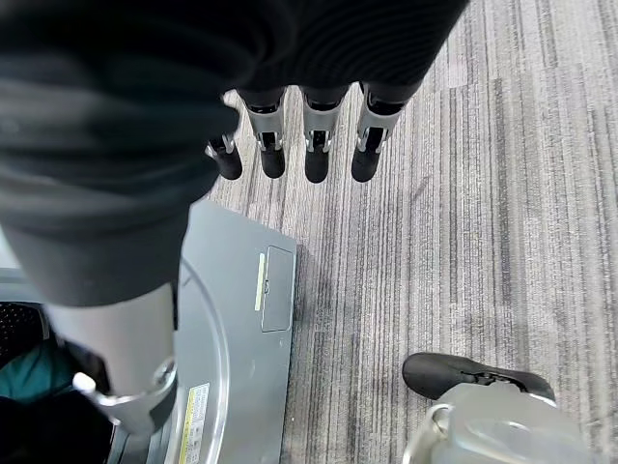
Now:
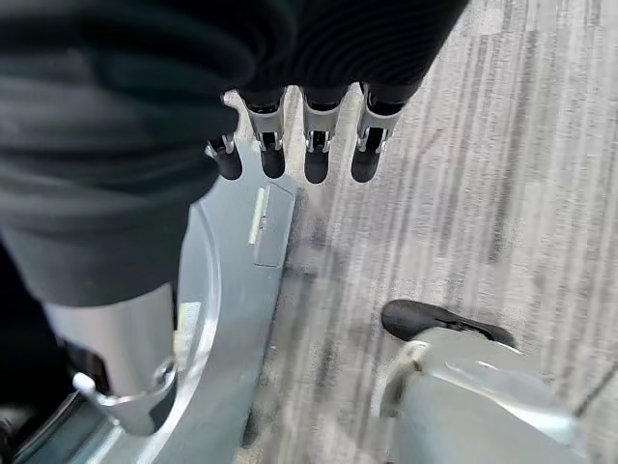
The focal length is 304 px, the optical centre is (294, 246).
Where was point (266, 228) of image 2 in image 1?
[270, 292]
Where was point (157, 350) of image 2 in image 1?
on the gripper
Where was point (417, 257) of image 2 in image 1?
[428, 305]
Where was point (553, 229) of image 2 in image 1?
[561, 261]
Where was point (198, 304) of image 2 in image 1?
[206, 387]
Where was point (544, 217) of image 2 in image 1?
[549, 251]
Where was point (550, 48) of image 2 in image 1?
[517, 92]
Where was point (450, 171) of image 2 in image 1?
[444, 215]
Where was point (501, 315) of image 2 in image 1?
[529, 360]
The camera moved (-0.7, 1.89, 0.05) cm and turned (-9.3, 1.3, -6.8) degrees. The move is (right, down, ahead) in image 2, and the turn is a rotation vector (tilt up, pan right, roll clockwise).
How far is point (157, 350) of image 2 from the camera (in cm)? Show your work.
Same point in image 1: it moves with the camera, so can't triangulate
Depth ≈ 7.8 cm
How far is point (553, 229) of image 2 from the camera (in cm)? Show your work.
Same point in image 1: (561, 261)
Lens distortion: small
Corrected for the turn = (561, 261) rotated by (9.3, -1.3, 6.8) degrees = (548, 242)
Parallax in y = 242 − 229 = 13 px
Pixels from centre = 242 − 246 = -4 px
Depth = (focal length × move down − pixels from centre × move ahead) ÷ parallax = (304 × 1.89 − (-4) × 0.05) ÷ 13 = (574.56 − (-0.2)) ÷ 13 = 574.76 ÷ 13 = 44.2 cm
